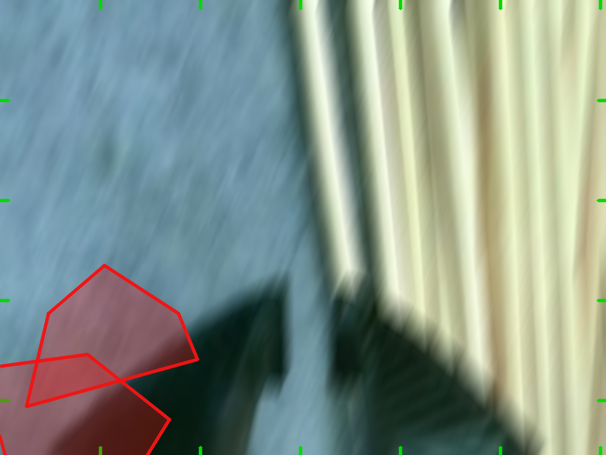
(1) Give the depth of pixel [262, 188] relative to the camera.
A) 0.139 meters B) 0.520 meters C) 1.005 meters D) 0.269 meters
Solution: A
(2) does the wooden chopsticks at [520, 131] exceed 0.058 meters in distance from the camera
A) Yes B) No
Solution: A
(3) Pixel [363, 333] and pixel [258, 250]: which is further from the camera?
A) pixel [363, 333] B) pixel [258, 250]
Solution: B
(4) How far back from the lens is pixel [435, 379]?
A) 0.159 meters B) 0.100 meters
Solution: B
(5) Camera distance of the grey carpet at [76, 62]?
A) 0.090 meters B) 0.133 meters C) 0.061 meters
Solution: B
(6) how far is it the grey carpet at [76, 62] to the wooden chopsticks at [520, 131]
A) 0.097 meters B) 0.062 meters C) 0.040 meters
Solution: A
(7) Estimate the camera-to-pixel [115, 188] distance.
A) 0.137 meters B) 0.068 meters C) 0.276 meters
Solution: A
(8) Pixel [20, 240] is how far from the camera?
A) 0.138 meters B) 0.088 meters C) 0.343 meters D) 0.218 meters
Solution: A
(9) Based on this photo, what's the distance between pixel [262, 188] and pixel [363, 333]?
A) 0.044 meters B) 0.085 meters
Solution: A
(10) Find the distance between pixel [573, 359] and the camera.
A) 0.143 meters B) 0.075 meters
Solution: A
